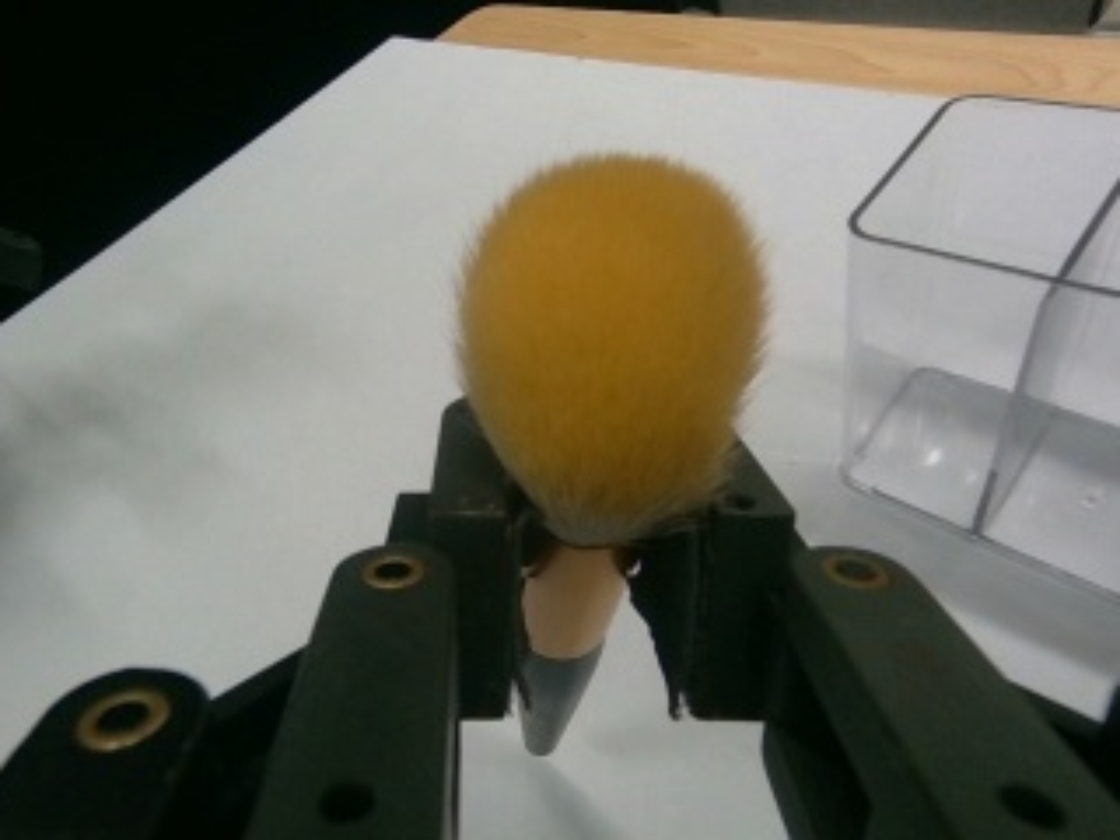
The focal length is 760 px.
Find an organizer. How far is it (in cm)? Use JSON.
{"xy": [1048, 369], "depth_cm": 16.3}
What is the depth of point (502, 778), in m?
0.221
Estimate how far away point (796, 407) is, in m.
0.272
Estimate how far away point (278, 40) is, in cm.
104.0
